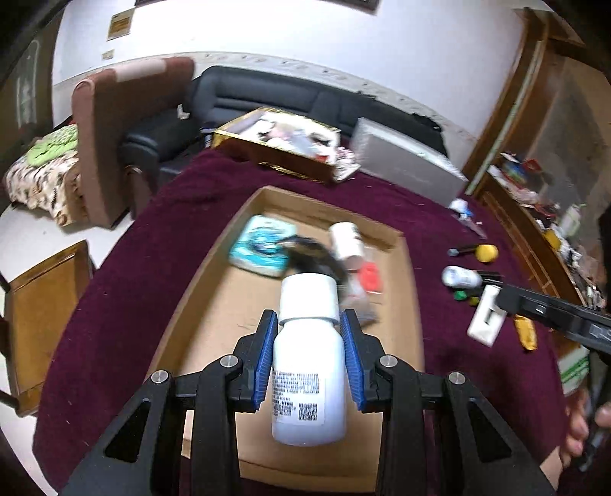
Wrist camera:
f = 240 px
1. Which is at a greater distance from the camera, the teal packet near <264, 244> or the gold box near <279, 147>?
A. the teal packet
B. the gold box
B
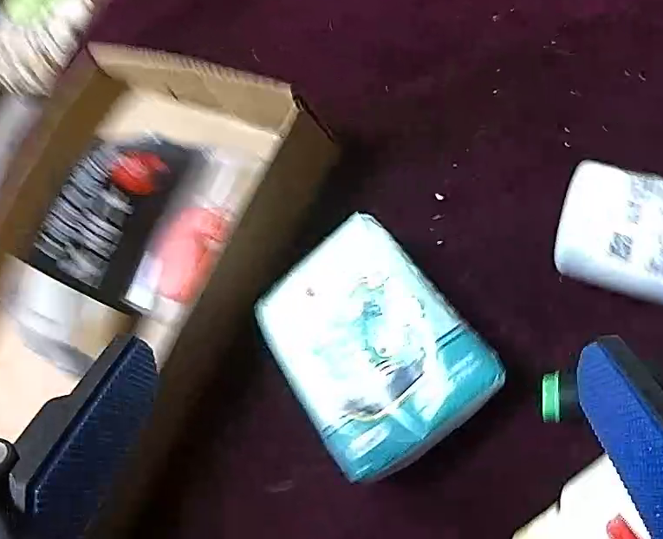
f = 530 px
2. Which is at a greater distance from the camera, point <61, 467> or point <557, 478>?
A. point <557, 478>
B. point <61, 467>
A
